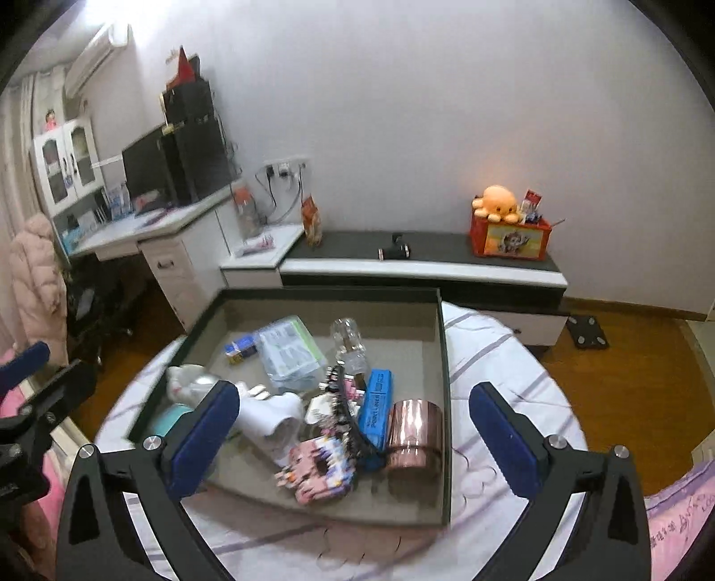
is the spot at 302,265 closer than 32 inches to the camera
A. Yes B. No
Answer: B.
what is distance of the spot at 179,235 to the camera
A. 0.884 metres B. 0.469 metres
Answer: A.
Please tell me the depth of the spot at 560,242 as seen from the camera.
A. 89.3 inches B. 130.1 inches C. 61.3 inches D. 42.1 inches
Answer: D.
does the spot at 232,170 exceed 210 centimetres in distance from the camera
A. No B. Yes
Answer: A.
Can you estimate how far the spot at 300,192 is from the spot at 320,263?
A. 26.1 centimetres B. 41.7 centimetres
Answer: B.
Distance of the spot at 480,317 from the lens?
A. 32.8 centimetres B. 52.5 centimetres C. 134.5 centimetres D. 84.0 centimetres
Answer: A.
